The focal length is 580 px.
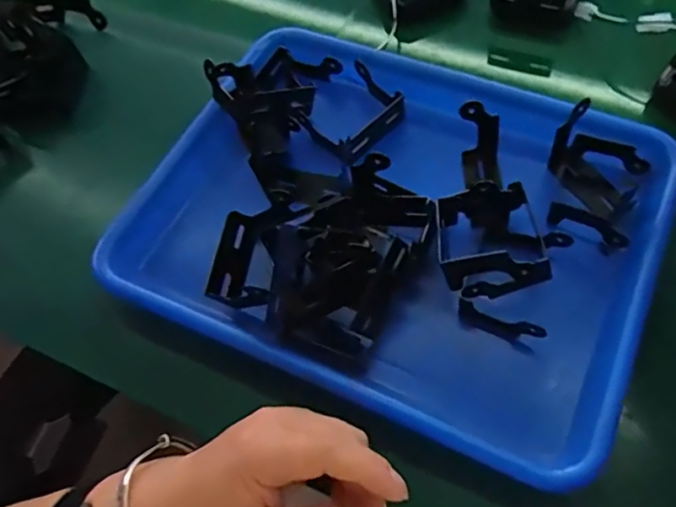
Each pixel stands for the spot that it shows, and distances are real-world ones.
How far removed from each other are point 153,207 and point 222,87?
103mm

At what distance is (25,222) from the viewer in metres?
0.61

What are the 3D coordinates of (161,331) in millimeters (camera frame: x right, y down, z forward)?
(-108, 49, 381)

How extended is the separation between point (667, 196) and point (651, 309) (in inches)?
3.12

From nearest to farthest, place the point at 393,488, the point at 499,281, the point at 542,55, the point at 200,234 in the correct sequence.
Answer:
the point at 393,488 → the point at 499,281 → the point at 200,234 → the point at 542,55

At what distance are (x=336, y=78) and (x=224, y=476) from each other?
310 millimetres

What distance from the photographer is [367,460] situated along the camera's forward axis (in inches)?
10.57

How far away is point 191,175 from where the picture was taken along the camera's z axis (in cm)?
42.6

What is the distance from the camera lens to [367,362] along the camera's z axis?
13.92 inches

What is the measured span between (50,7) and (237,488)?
48.1 centimetres

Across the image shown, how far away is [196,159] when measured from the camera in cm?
42.6

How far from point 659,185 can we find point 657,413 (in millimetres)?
148

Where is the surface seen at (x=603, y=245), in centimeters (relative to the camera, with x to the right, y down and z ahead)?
(17.4, -0.6, 36.4)

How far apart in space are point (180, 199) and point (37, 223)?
269 mm

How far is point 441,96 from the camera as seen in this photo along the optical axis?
431mm

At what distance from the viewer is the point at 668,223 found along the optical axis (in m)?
0.34

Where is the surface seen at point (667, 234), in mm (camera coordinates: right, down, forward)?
(203, -12, 338)

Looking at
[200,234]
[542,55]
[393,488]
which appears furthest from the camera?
[542,55]

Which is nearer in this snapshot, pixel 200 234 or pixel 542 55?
pixel 200 234

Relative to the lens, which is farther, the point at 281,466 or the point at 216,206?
the point at 216,206

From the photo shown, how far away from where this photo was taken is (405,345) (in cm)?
35.5

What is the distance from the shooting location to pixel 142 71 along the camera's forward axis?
564mm
